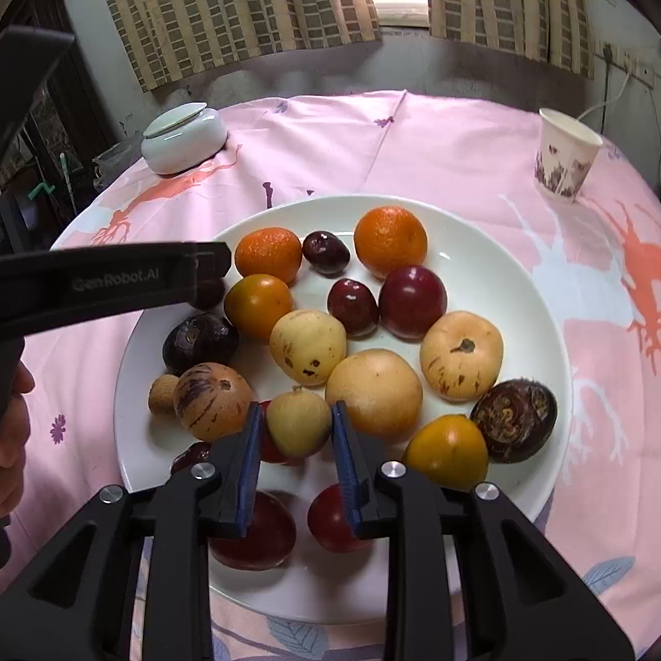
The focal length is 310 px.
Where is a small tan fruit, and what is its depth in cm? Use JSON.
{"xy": [298, 421], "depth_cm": 11.1}
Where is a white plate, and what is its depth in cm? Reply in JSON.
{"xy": [532, 316], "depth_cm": 13.9}
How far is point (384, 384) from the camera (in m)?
0.130
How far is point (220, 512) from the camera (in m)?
0.066
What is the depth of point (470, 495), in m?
0.064
